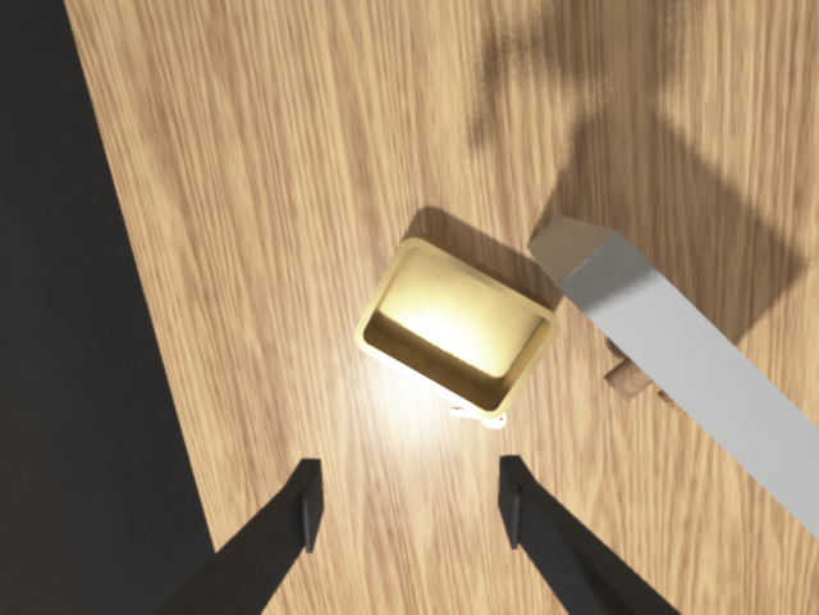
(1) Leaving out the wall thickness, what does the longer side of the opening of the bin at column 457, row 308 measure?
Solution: 14 centimeters
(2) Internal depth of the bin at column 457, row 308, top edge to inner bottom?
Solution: 4 centimeters
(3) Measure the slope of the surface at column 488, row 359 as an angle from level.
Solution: 0°
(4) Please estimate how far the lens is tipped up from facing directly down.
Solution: 17°
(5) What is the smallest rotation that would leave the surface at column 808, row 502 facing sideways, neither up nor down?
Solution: 90°
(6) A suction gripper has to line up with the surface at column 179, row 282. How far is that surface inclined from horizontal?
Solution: 0°
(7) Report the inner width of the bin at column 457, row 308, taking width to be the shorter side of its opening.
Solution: 10 centimeters
